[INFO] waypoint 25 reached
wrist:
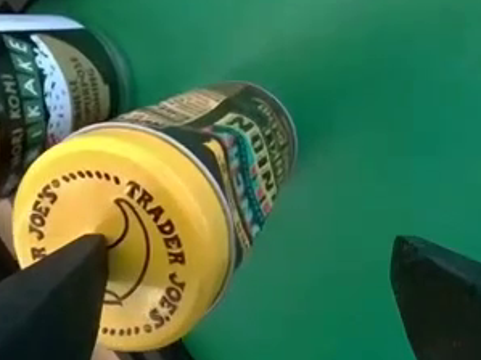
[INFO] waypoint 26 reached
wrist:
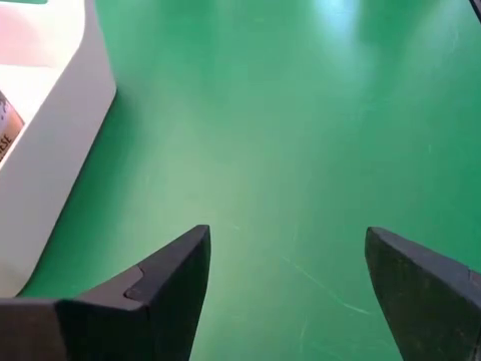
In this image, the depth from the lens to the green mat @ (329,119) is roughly 229mm.
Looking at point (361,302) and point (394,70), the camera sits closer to point (361,302).
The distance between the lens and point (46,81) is 244mm.
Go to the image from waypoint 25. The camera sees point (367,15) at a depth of 176mm.
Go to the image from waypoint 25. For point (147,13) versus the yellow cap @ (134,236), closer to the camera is the yellow cap @ (134,236).
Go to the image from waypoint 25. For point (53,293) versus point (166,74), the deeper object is point (166,74).
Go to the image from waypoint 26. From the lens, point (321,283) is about 166mm away.
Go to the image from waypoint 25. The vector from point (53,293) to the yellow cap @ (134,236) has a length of 22mm.
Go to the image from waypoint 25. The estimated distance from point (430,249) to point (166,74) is 127mm.
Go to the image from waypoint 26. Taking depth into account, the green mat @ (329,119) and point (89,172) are 163mm apart.
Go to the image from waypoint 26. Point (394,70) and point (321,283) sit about 190mm from each other.
